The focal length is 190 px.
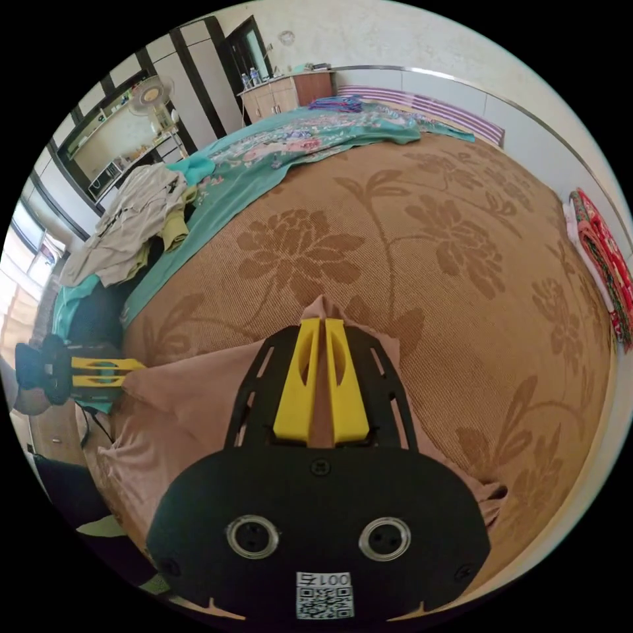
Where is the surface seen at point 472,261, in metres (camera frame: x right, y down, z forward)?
(0.257, -0.102, 0.235)

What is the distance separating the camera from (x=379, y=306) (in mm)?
233

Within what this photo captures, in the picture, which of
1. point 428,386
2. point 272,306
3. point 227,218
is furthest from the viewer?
point 227,218

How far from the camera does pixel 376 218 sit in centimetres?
28.8

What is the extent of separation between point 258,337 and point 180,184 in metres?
0.531

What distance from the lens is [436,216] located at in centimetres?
27.6

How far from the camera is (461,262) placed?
0.778 ft

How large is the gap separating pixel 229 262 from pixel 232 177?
359 millimetres

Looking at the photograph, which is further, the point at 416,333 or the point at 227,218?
the point at 227,218

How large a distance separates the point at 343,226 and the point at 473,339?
266mm

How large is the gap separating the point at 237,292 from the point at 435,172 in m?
0.559

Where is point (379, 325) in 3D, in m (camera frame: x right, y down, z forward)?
(0.077, 0.003, 0.224)

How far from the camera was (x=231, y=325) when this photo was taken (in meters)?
0.259

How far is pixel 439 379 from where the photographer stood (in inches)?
7.44

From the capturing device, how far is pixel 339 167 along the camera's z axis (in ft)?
1.193

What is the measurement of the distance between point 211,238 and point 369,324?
359mm

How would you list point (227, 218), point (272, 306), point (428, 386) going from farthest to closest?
point (227, 218), point (272, 306), point (428, 386)

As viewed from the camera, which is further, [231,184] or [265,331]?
[231,184]

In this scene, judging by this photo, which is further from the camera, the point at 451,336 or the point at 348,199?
the point at 348,199

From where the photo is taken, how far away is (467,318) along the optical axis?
0.680 ft

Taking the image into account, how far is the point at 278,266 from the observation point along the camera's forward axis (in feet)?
0.923

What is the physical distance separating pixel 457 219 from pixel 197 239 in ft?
1.792

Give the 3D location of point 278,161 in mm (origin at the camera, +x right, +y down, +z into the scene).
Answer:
(-107, -444, 393)
